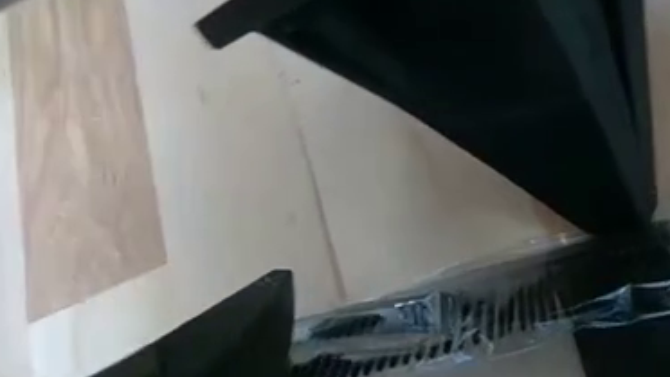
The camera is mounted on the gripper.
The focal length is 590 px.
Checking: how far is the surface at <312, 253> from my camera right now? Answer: approx. 13.0 cm
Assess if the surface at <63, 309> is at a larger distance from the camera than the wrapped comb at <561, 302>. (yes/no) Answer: yes
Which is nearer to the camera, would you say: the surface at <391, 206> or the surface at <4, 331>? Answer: the surface at <391, 206>
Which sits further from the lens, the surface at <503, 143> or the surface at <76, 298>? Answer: the surface at <76, 298>
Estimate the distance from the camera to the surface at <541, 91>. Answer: approx. 8.2 cm
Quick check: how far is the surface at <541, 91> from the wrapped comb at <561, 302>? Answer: approx. 3.8 cm
